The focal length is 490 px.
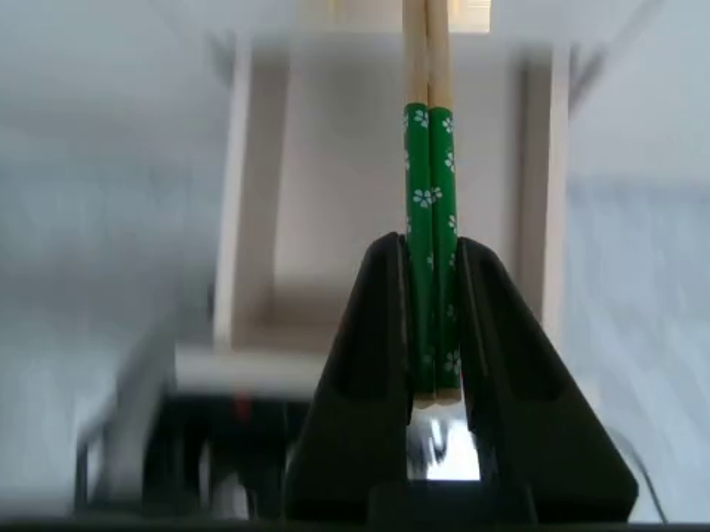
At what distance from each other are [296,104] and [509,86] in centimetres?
25.9

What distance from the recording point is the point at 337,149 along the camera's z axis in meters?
0.60

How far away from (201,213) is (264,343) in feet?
1.74

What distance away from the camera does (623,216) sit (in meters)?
0.86

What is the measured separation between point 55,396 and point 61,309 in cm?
19.8

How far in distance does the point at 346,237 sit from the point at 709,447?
0.86 meters

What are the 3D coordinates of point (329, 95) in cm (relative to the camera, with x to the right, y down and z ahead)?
(-3.1, -21.2, 60.0)

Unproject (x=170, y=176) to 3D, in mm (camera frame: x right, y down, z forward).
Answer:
(-360, -177, 983)

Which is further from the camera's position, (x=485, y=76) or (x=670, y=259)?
(x=670, y=259)

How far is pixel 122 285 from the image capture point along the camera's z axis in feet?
3.37

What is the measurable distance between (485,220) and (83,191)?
83.7cm

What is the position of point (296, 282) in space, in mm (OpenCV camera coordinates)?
(-73, 21, 626)

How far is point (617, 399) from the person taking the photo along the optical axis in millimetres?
916

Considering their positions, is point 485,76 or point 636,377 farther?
point 636,377

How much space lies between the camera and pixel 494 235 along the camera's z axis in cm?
55.4

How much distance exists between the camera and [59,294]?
105.4 centimetres

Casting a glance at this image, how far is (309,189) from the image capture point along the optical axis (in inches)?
23.89

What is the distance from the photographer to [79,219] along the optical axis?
3.352 feet

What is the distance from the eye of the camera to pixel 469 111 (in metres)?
0.57

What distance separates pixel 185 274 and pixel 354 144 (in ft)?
1.81

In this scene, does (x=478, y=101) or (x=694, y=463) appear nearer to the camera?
(x=478, y=101)
